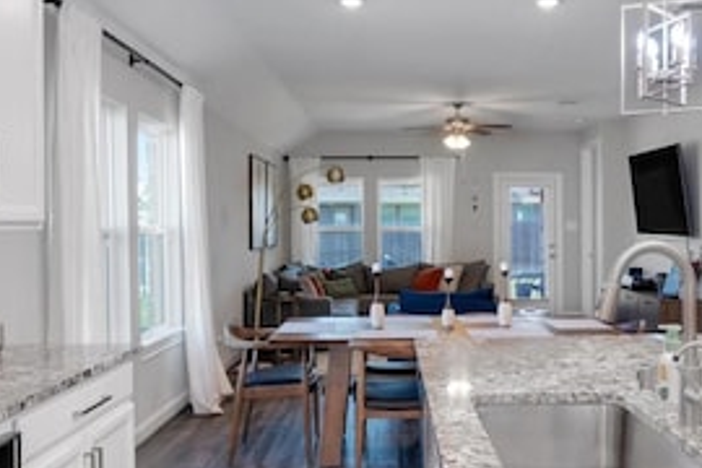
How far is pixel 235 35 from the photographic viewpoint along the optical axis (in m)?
5.24

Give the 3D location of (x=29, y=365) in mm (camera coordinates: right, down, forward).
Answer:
(-984, 410, 2575)

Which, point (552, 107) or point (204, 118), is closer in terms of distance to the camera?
point (204, 118)

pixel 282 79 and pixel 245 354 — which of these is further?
pixel 282 79

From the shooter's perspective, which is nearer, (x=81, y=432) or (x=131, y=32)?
(x=81, y=432)

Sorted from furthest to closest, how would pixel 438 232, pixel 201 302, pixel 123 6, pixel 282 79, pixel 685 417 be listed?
pixel 438 232, pixel 282 79, pixel 201 302, pixel 123 6, pixel 685 417

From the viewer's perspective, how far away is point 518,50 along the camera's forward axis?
5776 mm

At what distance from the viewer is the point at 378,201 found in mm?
10753

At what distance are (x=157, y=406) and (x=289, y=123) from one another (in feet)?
14.5

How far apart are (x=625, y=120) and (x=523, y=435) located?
8164 millimetres

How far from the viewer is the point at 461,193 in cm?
1053

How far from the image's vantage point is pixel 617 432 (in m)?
1.82

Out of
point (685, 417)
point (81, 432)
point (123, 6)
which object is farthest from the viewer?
point (123, 6)

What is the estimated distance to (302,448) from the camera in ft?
15.7

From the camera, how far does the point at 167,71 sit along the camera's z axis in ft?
17.6

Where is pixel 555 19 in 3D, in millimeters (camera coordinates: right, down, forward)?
(1306, -1357, 4916)

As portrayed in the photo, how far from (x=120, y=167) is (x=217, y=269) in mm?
2087

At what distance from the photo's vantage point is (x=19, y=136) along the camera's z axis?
2.65m

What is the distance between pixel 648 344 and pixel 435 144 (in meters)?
8.17

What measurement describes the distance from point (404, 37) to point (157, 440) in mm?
3069

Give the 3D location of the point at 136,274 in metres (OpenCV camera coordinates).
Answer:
(-1.28, 0.25, 4.97)

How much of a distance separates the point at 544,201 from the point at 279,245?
359 centimetres

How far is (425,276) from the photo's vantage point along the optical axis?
9778 mm
